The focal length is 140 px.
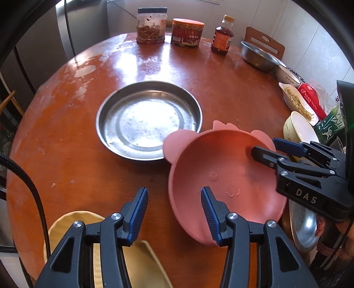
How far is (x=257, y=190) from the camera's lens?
152mm

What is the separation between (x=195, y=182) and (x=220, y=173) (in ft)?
0.117

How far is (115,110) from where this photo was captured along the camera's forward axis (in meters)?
0.179

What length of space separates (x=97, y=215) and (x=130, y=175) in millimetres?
61

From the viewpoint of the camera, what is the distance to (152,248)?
116 mm

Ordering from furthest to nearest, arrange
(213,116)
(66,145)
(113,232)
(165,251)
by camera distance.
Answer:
(213,116) > (66,145) > (165,251) > (113,232)

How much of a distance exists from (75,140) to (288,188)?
255 millimetres

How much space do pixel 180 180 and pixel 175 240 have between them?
0.216ft

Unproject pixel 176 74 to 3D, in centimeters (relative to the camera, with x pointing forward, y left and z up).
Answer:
(24.7, -0.2, 16.7)

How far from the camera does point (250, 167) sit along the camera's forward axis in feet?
0.538

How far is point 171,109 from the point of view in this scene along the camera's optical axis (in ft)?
0.647

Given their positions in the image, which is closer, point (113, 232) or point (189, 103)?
point (113, 232)

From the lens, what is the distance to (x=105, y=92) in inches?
8.01

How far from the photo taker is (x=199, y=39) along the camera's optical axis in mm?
314

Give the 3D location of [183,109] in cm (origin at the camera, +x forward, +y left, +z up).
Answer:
(19.8, -1.2, 6.8)

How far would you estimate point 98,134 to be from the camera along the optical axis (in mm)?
138

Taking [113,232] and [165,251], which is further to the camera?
[165,251]
